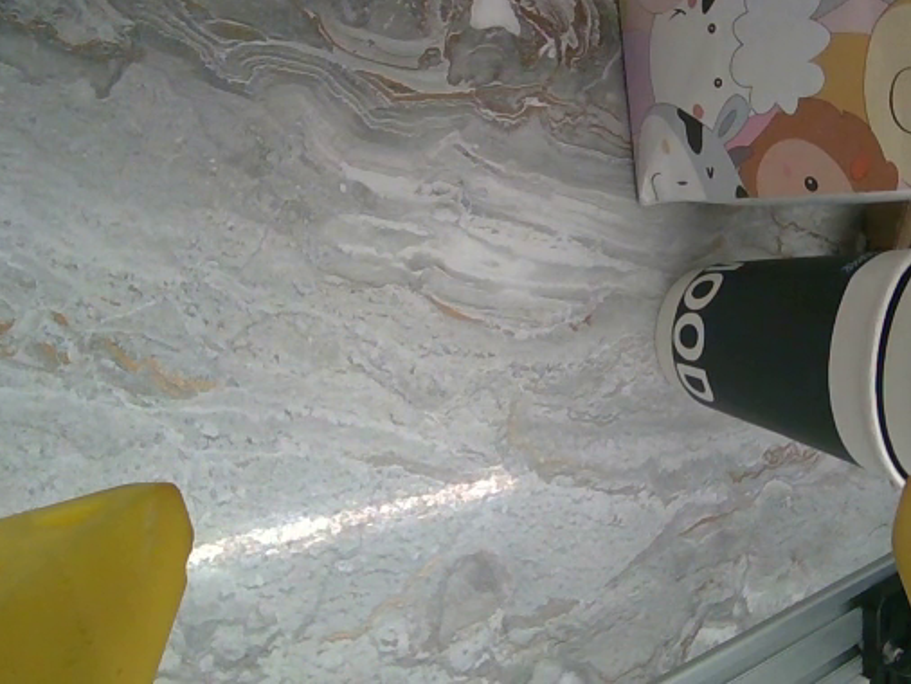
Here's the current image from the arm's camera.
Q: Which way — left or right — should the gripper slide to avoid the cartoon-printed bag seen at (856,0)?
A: Left.
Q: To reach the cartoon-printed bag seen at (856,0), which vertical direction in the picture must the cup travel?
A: Up.
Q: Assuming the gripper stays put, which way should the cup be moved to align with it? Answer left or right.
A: Left.
